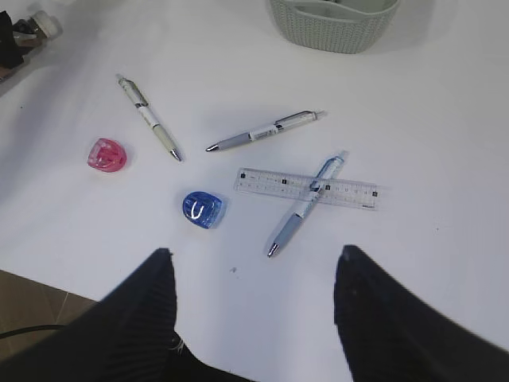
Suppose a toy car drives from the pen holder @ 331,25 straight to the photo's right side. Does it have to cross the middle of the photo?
no
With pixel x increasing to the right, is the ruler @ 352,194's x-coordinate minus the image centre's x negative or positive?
positive
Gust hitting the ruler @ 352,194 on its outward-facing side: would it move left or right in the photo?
left
